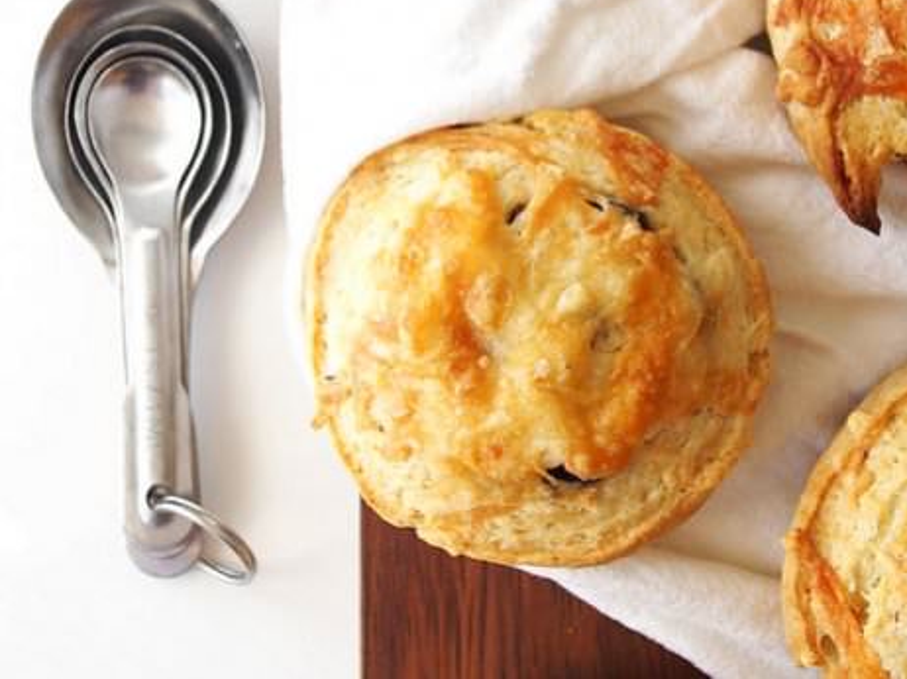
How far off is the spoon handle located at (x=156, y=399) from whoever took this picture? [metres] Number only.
0.614
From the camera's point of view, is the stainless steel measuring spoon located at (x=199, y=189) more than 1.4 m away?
no
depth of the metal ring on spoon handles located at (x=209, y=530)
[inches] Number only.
24.2
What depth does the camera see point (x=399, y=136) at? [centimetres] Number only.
58.2
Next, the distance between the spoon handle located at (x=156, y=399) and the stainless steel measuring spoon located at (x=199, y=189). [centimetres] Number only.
4.8
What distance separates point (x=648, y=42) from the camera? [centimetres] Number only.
58.8
